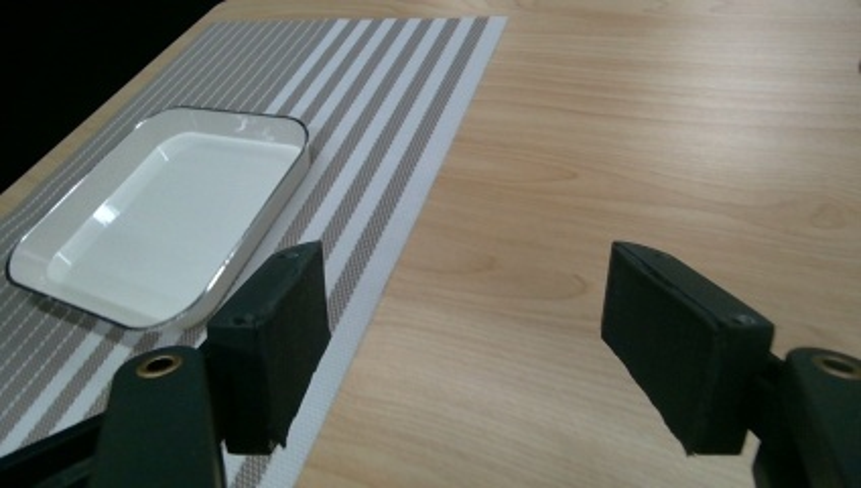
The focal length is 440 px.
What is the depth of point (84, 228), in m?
0.293
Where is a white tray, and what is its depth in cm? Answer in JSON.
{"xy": [139, 249], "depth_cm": 26.8}
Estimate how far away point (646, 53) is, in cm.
26.5
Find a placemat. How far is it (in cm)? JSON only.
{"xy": [374, 78], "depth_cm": 31.4}
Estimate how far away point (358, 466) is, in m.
0.167
